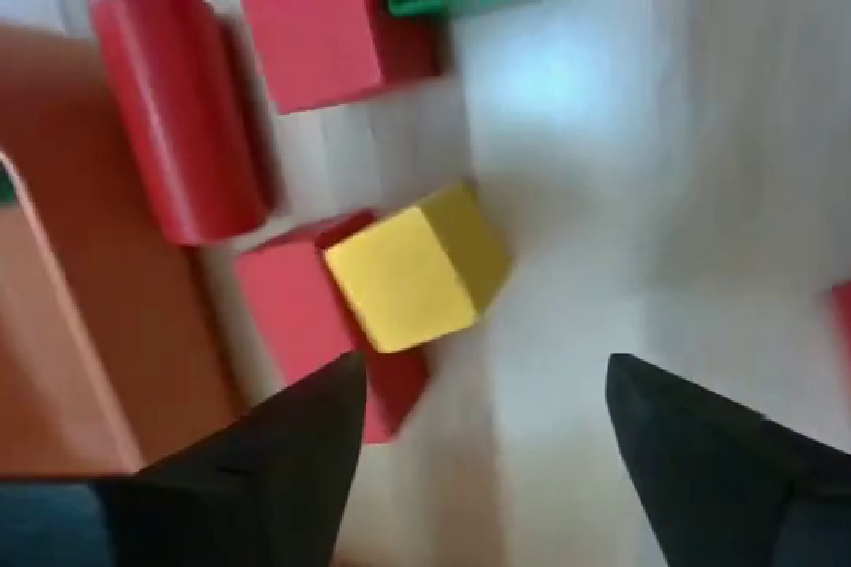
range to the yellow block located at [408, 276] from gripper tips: 30 mm
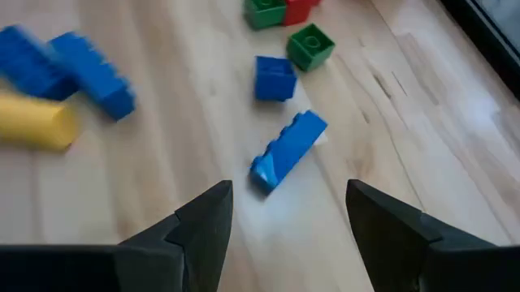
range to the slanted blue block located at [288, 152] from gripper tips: 77 mm
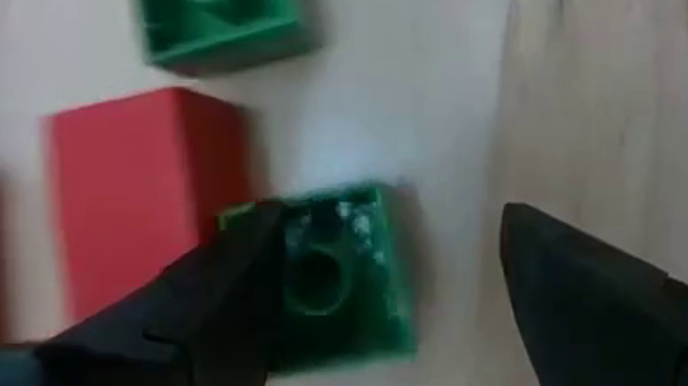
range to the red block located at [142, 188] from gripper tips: 48 mm
